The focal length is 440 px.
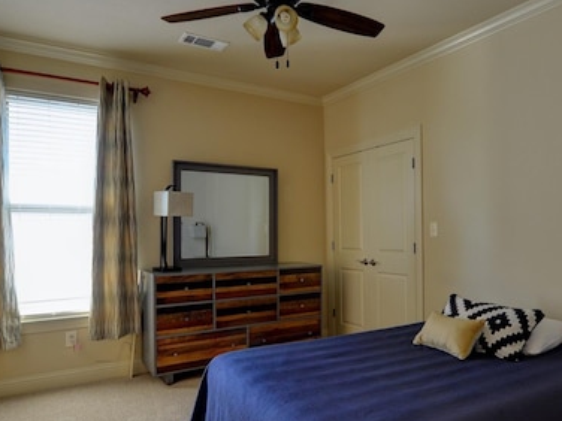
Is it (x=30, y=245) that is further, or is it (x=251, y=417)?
(x=30, y=245)

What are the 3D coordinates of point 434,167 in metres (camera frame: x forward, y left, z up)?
(3.65, -1.29, 0.35)

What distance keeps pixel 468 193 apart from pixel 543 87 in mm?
889

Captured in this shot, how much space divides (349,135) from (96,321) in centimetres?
297

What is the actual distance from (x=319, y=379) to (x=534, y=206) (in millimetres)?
1964

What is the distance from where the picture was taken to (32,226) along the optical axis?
369 centimetres

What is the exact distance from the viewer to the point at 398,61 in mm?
3943

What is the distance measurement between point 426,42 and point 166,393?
345 centimetres

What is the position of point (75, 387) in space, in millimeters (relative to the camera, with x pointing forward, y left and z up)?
(3692, 1665, -1454)

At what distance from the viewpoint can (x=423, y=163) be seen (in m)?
3.75

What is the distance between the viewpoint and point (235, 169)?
4483mm

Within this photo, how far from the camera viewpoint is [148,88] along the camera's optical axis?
13.7 ft

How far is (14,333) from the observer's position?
137 inches

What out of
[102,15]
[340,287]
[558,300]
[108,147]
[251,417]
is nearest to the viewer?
[251,417]

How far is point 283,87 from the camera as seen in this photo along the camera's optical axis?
471cm

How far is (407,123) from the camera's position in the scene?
12.9ft

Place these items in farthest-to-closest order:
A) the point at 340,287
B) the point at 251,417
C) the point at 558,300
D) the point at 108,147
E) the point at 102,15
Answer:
the point at 340,287
the point at 108,147
the point at 102,15
the point at 558,300
the point at 251,417

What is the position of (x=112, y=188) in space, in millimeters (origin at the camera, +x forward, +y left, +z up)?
(3833, 1387, 172)

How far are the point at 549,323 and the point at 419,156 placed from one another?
69.6 inches

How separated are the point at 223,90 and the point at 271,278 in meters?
1.93

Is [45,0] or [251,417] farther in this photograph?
[45,0]

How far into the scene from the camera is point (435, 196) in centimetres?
362

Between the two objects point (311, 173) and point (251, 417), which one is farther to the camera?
point (311, 173)
